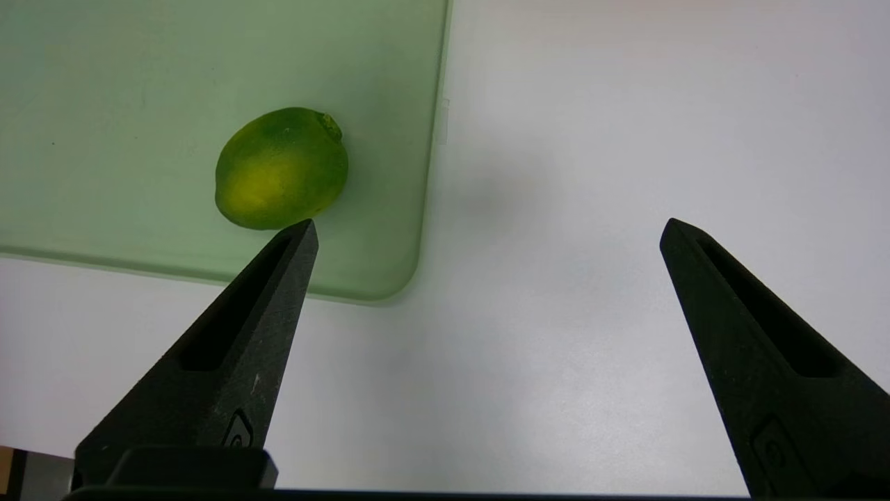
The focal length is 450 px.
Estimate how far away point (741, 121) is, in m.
0.281
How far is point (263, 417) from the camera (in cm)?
8.6
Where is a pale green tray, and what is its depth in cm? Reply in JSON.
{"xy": [376, 229], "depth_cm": 30.5}
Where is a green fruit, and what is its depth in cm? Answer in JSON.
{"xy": [282, 169], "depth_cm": 25.1}
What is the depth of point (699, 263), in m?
0.099
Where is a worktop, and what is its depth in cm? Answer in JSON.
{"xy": [557, 335], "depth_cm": 29.0}
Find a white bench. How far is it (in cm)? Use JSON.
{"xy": [528, 362], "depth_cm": 29.1}
